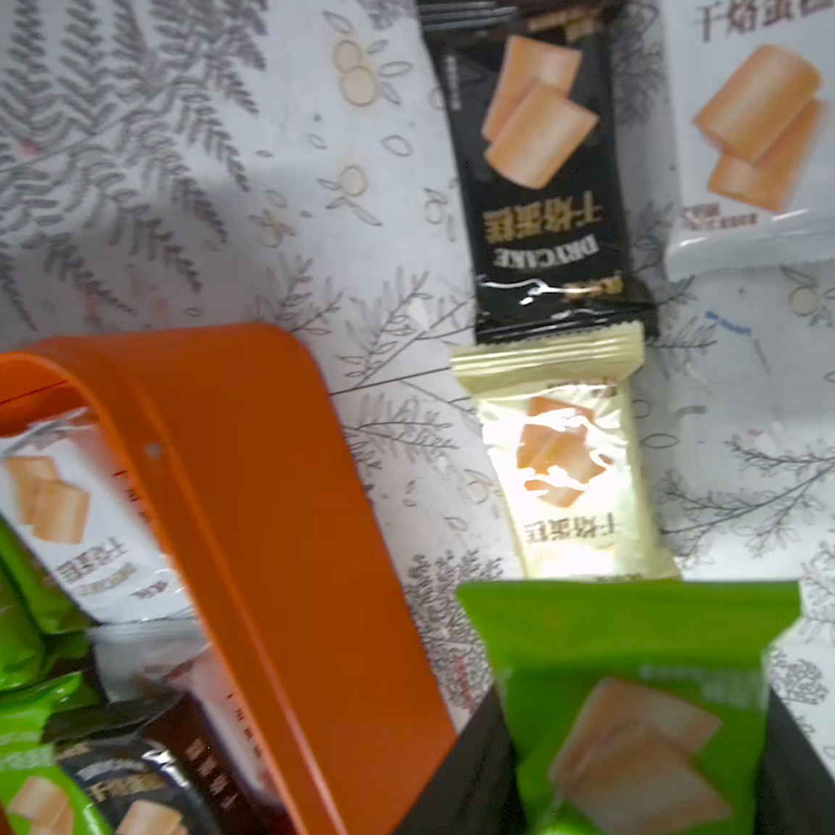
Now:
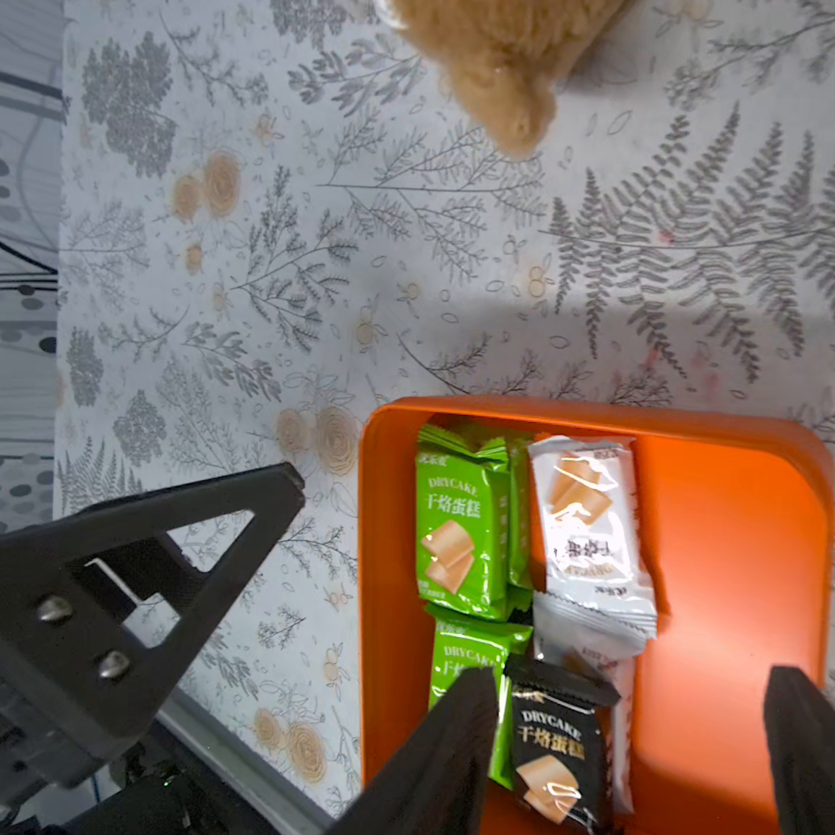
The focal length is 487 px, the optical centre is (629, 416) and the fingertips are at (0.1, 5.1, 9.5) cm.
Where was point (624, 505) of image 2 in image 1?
[108, 489]
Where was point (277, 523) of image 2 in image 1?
out of view
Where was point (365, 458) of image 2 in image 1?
out of view
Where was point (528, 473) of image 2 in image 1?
out of view
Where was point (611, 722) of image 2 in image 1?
[203, 726]
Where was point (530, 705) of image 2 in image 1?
[81, 762]
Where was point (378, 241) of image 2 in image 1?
out of view
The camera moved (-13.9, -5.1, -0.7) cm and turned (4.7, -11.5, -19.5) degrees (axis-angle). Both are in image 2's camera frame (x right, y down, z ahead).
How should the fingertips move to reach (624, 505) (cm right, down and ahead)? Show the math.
Match in image 1: (108, 489)
Lens distortion: small
Corrected for the turn = (108, 489) rotated by (-4.7, 11.5, 19.5) degrees = (279, 379)
Shift in x = 279 - 624 = -345 px
Pixels from centre = 279 - 629 = -350 px
Depth = (focal length * move right - pixels from centre * move ahead) / shift = (487 * (-13.9) - (-350) * (-0.7)) / (-345) = (-6769.3 - 245) / (-345) = -7014.3 / (-345) = 20.3 cm
Right of the camera ~ -0.2 cm
Down from the camera ~ 3.5 cm
Offset = (right, down, depth) - fingertips = (-0.2, 3.5, 20.3) - (0.1, 5.1, 9.5) = (-0.3, -1.6, 10.8) cm
Between the fingers? no
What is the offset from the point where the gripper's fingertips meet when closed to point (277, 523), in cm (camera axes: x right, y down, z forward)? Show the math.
Match in image 1: out of view, so can't triangulate
Estimated depth ~ 17.5 cm
Right of the camera ~ -12.7 cm
Down from the camera ~ 3.6 cm
Offset = (right, down, depth) - fingertips = (-12.7, 3.6, 17.5) - (0.1, 5.1, 9.5) = (-12.8, -1.5, 8.0) cm
Between the fingers? no
